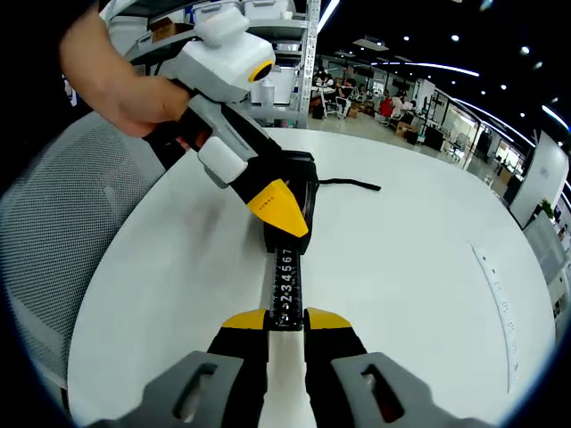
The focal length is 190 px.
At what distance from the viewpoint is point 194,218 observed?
217mm

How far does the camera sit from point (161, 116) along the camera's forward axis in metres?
0.11

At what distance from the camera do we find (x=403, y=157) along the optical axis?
45.2 centimetres

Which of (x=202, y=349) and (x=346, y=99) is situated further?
(x=346, y=99)

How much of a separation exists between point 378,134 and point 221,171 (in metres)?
4.17

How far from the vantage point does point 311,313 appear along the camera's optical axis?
0.09 meters

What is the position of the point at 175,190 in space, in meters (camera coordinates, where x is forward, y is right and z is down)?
(0.258, -0.180, -0.048)

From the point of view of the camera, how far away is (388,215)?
0.25 metres

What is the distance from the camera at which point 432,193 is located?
0.32 meters

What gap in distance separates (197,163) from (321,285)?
314 millimetres

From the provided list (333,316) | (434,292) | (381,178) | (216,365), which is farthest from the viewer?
(381,178)

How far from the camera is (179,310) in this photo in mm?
133

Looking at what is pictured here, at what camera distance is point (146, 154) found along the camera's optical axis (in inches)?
10.54

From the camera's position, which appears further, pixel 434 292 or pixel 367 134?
pixel 367 134

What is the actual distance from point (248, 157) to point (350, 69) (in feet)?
20.42

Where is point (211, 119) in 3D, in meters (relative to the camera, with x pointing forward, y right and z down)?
(0.111, -0.055, -0.072)

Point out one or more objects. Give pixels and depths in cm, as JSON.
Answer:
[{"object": "blade", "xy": [285, 319], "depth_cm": 11.1}]

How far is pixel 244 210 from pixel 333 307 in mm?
154
